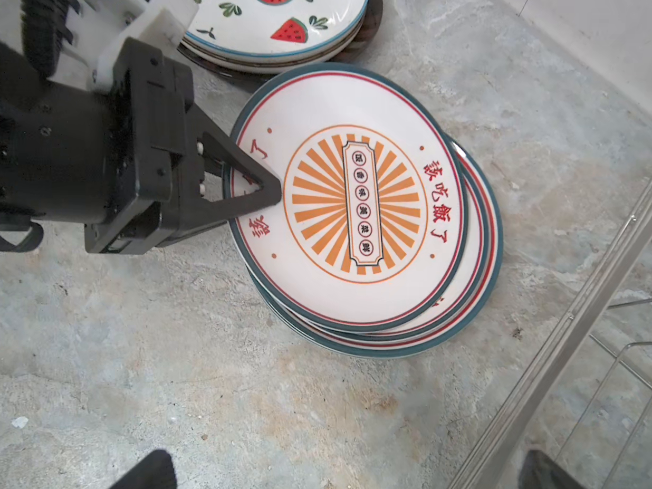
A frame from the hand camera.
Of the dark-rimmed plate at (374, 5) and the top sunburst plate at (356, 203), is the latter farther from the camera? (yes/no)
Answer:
No
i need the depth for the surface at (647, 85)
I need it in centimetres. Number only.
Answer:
38.4
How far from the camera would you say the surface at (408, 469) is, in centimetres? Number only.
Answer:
22.4
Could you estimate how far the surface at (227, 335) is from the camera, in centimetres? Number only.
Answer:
25.5
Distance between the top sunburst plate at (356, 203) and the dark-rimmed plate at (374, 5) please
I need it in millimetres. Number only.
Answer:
227
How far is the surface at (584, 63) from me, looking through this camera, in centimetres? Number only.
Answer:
41.9
